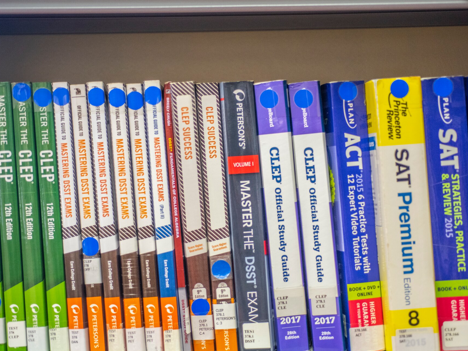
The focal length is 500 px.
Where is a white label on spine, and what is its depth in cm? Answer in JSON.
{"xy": [414, 342], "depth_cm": 49.3}
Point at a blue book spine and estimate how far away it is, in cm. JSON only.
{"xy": [280, 216], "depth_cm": 50.3}
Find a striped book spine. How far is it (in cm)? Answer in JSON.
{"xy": [106, 217], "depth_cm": 50.8}
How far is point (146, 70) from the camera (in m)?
0.648
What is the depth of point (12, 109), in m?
0.512
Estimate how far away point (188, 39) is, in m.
0.649
